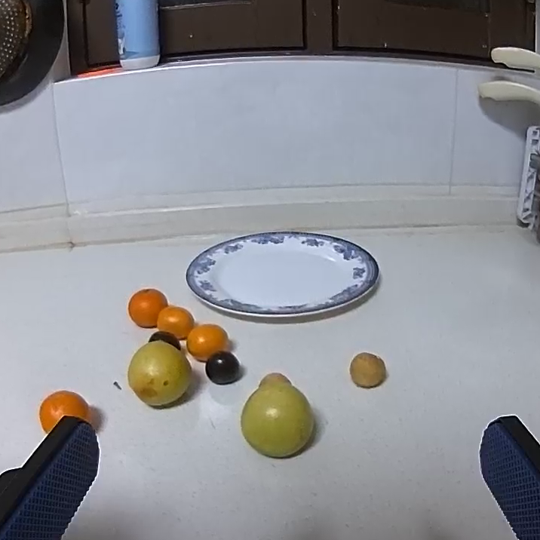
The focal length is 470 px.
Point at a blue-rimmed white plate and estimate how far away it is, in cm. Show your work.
Pixel: (272, 274)
Opposite edges: (186, 276), (378, 272)
Size in the image = √((378 - 186)² + (276 - 272)²) = 192 px
Real size ≈ 21.6 cm
Distance from the camera = focal length · real size / size in the image = 470 · 21.6 / 192 = 52.9 cm
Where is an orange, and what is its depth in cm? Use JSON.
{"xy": [146, 304], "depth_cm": 43.4}
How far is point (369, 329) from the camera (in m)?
0.44
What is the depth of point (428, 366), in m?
0.38
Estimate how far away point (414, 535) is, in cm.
23.4
